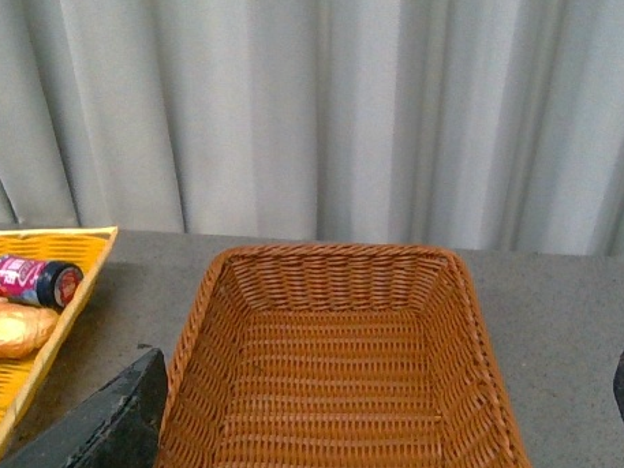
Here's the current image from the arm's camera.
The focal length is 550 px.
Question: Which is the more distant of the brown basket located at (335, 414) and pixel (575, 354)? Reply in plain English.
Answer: Pixel (575, 354) is more distant.

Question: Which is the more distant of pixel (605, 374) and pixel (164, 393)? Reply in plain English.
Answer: Pixel (605, 374) is more distant.

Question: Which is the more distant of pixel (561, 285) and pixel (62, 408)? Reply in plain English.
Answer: Pixel (561, 285) is more distant.

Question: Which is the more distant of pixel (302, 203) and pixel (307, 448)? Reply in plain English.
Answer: Pixel (302, 203) is more distant.

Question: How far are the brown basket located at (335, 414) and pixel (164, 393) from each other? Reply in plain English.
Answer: It's about 34.9 cm.

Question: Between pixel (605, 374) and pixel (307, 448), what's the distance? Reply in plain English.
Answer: ~28.1 cm

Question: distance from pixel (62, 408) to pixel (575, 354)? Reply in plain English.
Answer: It's about 46.2 cm.

